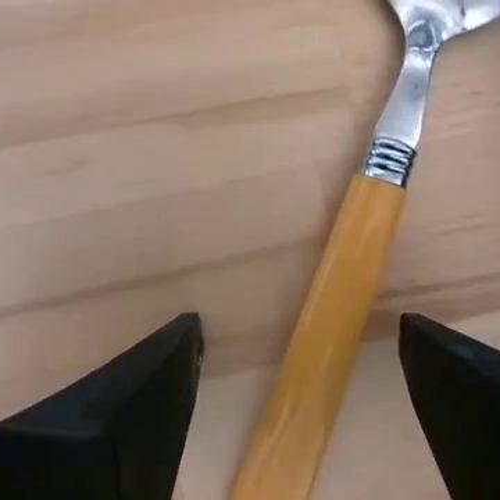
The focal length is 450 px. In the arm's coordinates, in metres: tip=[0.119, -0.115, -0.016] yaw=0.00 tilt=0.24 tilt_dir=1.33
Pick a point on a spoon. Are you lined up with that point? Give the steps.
Spoon: at (357, 250)
Spot straight below the gripper: (307, 329)
Error right in the image ≈ 0.010 m
Error up in the image ≈ 0.020 m
Image right, in the arm's axes = (cos(yaw), sin(yaw)) = (cos(0.00), sin(0.00)) = (1.000, 0.000)
Image up, in the arm's axes = (-sin(yaw), cos(yaw)) = (0.000, 1.000)
Move = error right · image right + error up · image up = 0.010 · (1.000, 0.000) + 0.020 · (0.000, 1.000) = (0.010, 0.020) m
New position = tip + move = (0.119, -0.115) + (0.010, 0.020) = (0.129, -0.095) m
Length of the move = √(0.010² + 0.020²) = 0.022 m
Lined up (within 0.02 m)? 0.022 ≥ 0.02, so no
